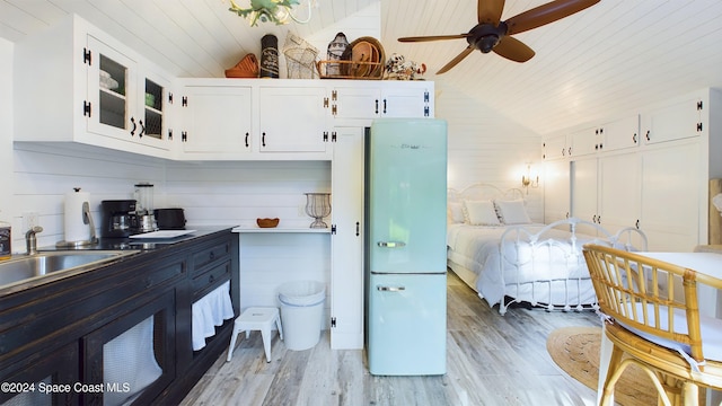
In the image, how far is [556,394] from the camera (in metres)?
1.86

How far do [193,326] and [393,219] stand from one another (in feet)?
5.05

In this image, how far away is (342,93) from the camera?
7.70ft

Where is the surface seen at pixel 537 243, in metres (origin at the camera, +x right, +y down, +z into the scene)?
(1.88, 0.43, 3.03)

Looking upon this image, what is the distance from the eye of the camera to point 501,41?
6.62 feet

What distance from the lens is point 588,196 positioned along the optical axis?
442 cm

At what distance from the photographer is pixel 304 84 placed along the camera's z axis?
2.34 meters

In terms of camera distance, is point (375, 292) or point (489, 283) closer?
point (375, 292)

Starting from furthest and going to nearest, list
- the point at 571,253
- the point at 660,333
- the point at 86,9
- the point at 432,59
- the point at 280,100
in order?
the point at 432,59
the point at 571,253
the point at 280,100
the point at 86,9
the point at 660,333

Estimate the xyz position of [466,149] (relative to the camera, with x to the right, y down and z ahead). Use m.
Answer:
(1.92, -0.98, 5.21)

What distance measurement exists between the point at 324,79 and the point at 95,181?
5.88 ft

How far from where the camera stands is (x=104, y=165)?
201cm

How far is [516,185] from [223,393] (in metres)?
5.31

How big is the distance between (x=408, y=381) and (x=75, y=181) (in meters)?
2.56

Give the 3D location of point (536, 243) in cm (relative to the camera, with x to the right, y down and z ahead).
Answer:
(186, 42, 302)

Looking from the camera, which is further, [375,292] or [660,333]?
[375,292]

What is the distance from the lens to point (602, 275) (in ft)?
4.22

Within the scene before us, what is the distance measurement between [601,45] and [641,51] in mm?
333

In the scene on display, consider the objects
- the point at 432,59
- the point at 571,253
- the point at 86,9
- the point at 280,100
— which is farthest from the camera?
the point at 432,59

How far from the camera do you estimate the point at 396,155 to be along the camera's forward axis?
6.63 feet

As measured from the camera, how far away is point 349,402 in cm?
180

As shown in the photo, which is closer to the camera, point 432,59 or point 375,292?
point 375,292

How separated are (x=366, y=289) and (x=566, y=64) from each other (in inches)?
137
